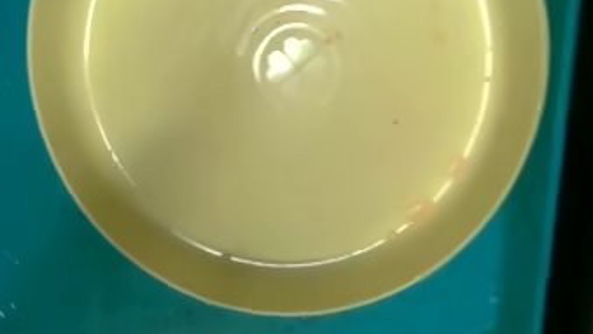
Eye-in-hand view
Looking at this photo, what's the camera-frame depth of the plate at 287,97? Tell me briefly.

About 8.6 in from the camera.

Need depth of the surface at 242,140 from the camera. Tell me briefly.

Depth: 8.6 in.

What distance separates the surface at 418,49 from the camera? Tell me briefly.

Maybe 8.8 in.

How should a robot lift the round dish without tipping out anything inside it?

Grip the rim and keep it level.

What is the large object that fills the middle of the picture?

It is a round, yellowish dish.

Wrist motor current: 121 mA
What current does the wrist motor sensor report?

The wrist motor current is 121 mA.

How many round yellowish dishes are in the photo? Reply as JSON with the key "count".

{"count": 1}

